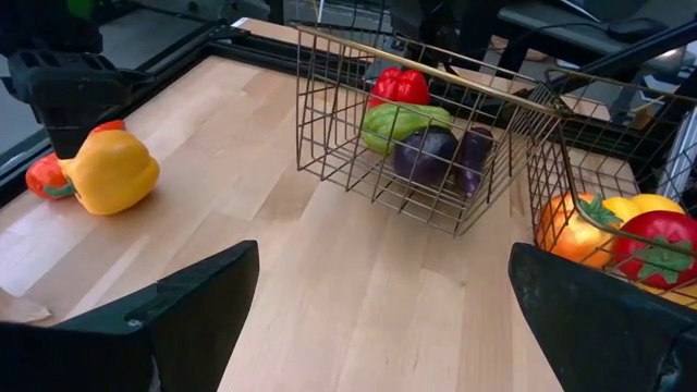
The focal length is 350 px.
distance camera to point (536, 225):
40.9 cm
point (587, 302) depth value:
7.5 cm
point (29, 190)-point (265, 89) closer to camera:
Point (29, 190)
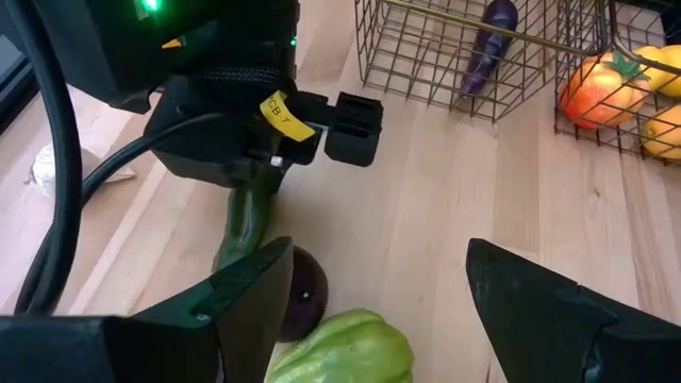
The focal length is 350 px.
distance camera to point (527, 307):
7.3 cm
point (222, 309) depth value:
6.4 cm
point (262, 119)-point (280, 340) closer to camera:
Point (262, 119)
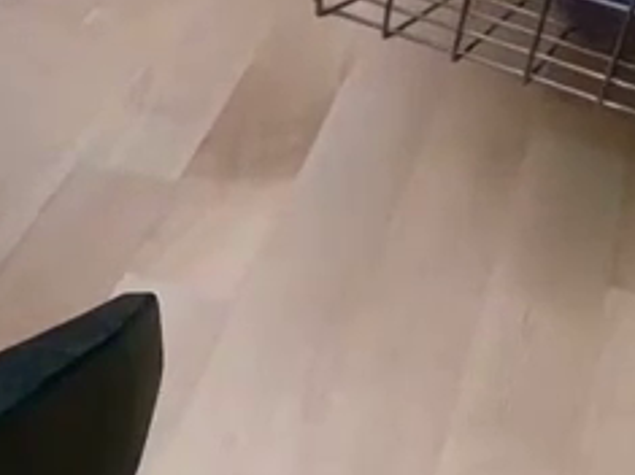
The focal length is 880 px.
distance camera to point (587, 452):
30.2 cm
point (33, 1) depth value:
45.1 cm
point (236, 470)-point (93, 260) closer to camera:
Point (236, 470)
